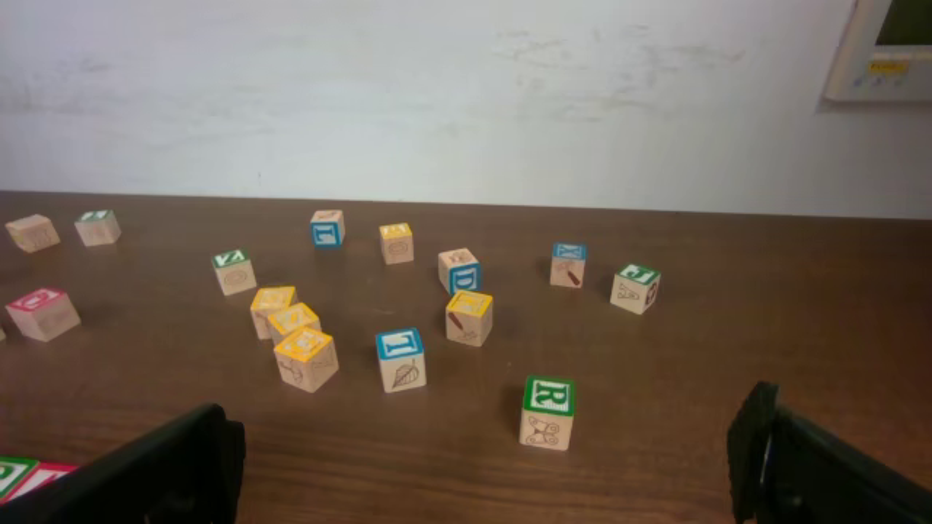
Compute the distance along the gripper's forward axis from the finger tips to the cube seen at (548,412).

5.7 inches

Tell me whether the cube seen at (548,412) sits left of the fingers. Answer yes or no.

no

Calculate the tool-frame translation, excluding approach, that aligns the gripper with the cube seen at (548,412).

2.0 inches to the right, 5.0 inches down

